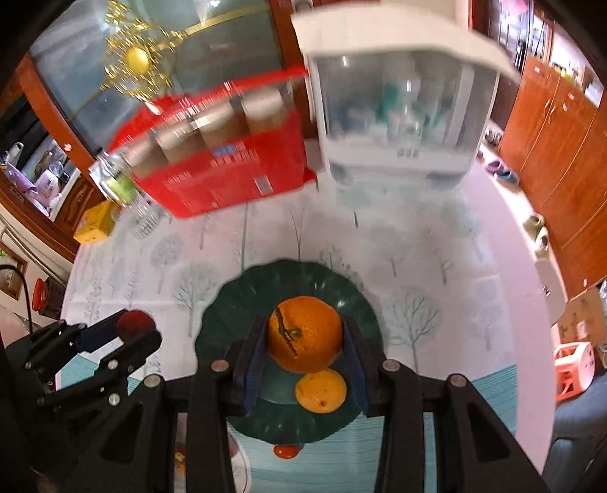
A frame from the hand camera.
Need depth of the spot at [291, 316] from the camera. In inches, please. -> 4.2 inches
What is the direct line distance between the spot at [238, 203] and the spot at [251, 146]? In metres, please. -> 0.138 metres
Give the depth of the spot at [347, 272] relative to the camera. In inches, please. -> 12.6 inches
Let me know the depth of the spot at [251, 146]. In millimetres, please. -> 286 millimetres
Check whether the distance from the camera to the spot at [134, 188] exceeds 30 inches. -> no
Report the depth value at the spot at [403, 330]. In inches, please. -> 10.7 inches
